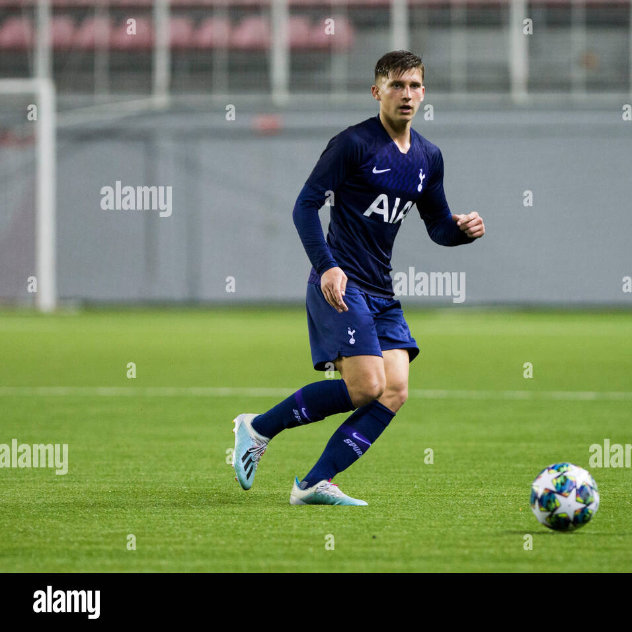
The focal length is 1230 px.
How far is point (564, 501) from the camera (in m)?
5.273
